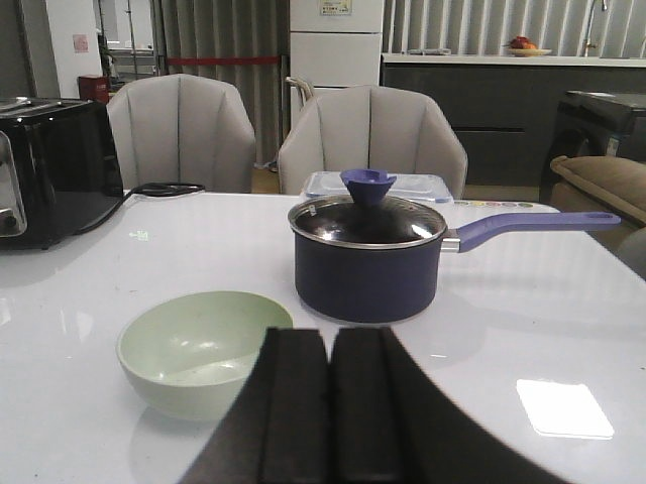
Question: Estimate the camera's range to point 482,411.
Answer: ~392 mm

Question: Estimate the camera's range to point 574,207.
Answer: ~1497 mm

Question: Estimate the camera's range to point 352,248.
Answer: ~472 mm

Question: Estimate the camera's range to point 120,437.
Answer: ~362 mm

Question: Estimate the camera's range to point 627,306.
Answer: ~555 mm

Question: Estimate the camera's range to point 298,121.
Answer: ~1286 mm

